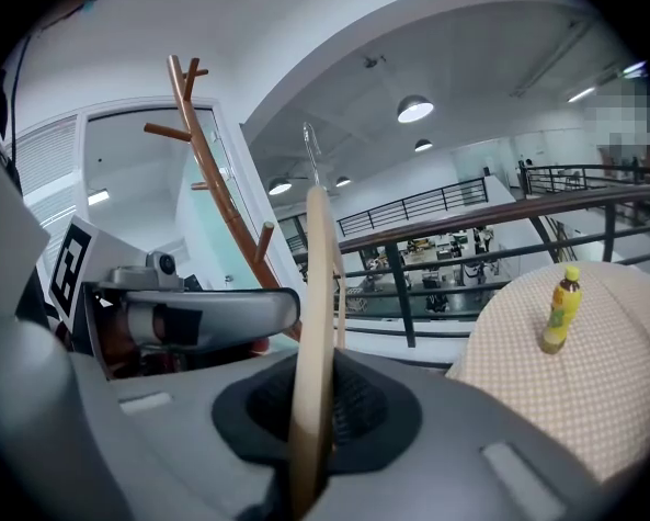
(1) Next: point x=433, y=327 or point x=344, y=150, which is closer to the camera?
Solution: point x=433, y=327
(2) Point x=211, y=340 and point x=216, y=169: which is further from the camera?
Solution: point x=216, y=169
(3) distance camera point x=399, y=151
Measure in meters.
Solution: 4.82 meters
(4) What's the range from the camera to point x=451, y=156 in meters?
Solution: 4.39 meters
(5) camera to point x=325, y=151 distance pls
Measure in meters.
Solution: 4.94 meters
